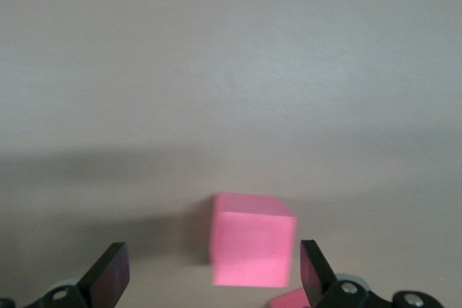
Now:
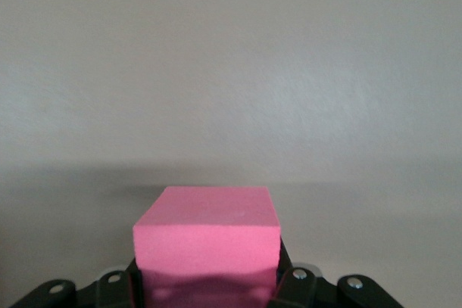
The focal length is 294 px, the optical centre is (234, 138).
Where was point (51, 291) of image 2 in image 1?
on the gripper
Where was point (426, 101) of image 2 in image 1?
[418, 41]
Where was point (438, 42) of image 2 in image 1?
out of view
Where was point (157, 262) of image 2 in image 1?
moved
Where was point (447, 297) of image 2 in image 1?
[435, 221]
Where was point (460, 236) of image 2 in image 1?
[446, 167]
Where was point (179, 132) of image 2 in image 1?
[184, 78]
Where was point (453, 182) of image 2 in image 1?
[442, 118]
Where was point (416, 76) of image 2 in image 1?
[410, 17]
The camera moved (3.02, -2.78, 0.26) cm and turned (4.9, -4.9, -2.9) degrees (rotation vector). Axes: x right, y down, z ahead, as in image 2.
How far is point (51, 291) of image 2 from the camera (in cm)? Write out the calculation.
Match in image 1: it moves with the camera, so can't triangulate
Depth ≈ 10.1 cm
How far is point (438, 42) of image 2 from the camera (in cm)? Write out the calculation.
Match in image 1: out of view, so can't triangulate
Depth ≈ 28.2 cm
